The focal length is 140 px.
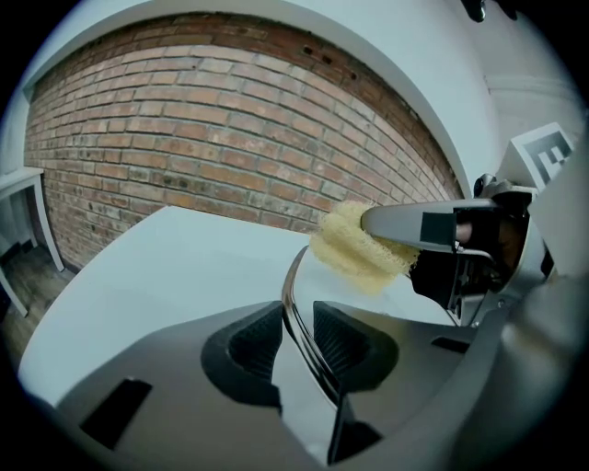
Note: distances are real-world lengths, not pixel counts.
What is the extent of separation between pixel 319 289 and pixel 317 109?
0.538m

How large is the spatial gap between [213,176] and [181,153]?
5.23 inches

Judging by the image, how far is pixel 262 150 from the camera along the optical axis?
398mm

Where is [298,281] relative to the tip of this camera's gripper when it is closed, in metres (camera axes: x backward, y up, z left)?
(-0.129, -0.031, 0.004)

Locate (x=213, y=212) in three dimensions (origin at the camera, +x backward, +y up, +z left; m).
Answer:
(-0.442, 0.076, 0.291)

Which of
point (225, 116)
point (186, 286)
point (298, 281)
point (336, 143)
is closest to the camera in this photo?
point (186, 286)

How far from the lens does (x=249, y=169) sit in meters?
0.415

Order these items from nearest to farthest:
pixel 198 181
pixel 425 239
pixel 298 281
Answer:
pixel 425 239 < pixel 298 281 < pixel 198 181

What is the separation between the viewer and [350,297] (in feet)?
0.776

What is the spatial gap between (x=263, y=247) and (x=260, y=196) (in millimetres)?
238

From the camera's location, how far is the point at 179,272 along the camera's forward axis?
6.14 inches

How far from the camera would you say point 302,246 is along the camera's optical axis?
364 mm

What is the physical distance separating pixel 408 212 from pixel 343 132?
1.651 feet

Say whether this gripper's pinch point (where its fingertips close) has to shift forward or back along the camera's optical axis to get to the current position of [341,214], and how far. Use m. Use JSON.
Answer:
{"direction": "forward", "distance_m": 0.027}

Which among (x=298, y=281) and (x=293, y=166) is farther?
(x=293, y=166)

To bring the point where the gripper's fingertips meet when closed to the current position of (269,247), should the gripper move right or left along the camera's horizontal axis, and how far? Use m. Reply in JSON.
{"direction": "left", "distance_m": 0.068}

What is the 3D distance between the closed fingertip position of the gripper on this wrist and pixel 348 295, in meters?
0.170

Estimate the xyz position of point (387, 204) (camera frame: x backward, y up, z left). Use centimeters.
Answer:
(-61.7, 14.6, -46.0)

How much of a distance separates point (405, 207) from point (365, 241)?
0.049 m

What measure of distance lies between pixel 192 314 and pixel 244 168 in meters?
0.419

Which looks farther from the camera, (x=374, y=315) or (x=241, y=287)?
(x=241, y=287)

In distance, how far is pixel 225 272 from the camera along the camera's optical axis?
0.193 meters

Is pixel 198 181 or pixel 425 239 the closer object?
pixel 425 239

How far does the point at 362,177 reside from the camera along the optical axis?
520 millimetres

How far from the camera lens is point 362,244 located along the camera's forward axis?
0.408 ft

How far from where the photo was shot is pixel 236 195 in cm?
44.0

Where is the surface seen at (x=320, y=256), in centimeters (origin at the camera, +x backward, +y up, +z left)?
(-15.4, -2.5, -2.8)
